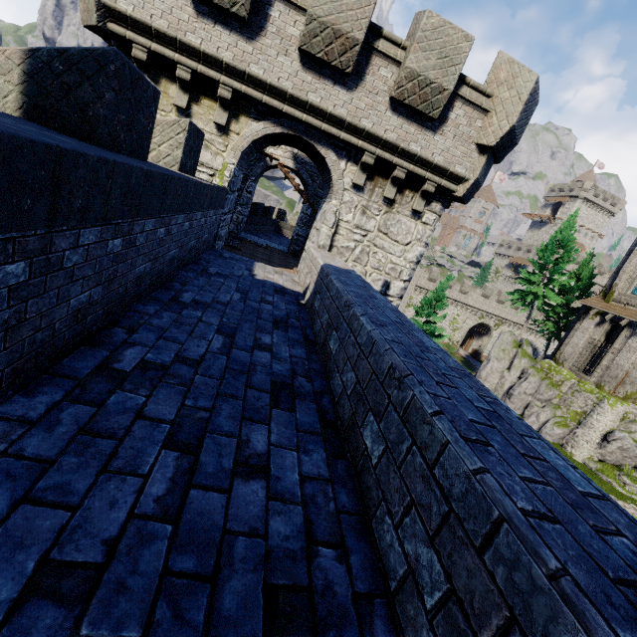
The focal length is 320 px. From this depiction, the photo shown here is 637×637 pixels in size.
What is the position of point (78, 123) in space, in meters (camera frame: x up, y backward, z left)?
(2.10, -3.43, 2.59)

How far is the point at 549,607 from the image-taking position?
1.10 metres

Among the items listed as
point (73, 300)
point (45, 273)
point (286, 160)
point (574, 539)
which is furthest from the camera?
point (286, 160)

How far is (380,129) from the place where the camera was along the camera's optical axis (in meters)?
8.48

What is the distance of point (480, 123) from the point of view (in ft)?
28.6

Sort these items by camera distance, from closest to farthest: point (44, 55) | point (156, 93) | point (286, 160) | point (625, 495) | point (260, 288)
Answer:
point (44, 55)
point (156, 93)
point (260, 288)
point (286, 160)
point (625, 495)

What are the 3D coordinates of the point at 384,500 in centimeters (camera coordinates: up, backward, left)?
(-125, -219, -45)

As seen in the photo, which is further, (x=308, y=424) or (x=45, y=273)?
(x=308, y=424)

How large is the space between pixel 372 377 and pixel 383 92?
8.35m

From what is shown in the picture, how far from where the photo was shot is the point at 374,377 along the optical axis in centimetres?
288

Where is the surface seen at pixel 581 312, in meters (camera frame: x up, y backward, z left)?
(0.63, -30.98, -25.61)

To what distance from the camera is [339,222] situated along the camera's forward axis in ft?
31.6

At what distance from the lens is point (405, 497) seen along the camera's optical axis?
6.53ft

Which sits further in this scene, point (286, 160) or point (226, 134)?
point (286, 160)

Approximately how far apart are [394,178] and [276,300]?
5.37 meters

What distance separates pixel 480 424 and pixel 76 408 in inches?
111

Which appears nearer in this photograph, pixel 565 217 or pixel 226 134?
pixel 226 134

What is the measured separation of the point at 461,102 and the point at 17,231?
33.2 ft

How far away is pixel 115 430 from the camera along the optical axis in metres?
2.27

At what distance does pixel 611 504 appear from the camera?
1.73 m

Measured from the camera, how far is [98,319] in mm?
3273

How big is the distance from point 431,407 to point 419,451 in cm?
28

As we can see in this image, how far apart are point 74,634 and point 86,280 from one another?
2.43 meters
